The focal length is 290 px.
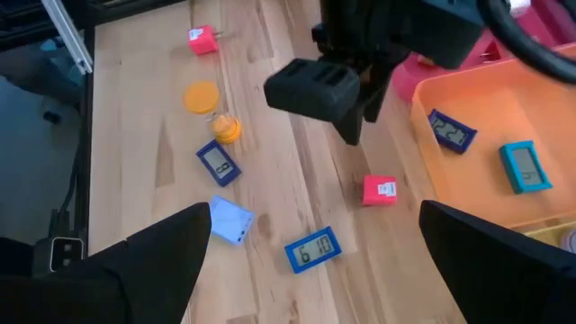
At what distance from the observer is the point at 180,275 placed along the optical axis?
8.3 centimetres

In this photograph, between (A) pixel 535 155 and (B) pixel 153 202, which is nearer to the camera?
(A) pixel 535 155

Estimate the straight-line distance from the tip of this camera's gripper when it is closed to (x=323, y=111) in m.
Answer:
0.074

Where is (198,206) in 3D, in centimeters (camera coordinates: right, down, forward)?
(-3.2, 1.5, 9.9)

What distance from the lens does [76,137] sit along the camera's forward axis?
534 mm

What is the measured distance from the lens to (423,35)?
0.184 m

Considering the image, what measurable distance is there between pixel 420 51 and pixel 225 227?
0.284m

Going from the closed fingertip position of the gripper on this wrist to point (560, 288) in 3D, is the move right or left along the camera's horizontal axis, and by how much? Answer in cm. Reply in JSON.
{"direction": "right", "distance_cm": 4.3}

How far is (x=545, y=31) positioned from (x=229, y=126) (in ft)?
1.575

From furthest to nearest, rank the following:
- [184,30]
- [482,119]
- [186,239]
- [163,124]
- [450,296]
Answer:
[184,30] > [163,124] > [482,119] > [450,296] > [186,239]

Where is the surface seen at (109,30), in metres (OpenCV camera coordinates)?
(-0.344, -0.247, 0.541)

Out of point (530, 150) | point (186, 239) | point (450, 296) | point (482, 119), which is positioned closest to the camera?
point (186, 239)

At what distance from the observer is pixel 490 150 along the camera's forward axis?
0.378 metres

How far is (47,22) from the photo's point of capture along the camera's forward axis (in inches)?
21.21

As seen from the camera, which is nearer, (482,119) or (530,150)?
(530,150)

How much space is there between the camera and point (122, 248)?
2.71 inches

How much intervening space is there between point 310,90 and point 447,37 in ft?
0.300

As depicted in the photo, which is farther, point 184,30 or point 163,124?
point 184,30

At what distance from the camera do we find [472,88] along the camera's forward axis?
385 millimetres

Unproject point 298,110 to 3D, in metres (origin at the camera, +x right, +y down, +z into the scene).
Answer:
(0.003, -0.031, 0.176)

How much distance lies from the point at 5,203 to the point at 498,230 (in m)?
0.739

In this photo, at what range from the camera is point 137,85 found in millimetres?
488

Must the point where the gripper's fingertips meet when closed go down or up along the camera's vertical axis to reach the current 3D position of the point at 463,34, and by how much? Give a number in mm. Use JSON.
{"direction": "up", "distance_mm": 93}

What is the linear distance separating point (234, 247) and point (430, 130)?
27.9 centimetres

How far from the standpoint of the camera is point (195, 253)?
0.092 meters

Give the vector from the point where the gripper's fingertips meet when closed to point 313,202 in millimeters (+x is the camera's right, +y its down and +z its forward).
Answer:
(17, 36, 276)

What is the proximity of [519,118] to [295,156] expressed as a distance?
1.002ft
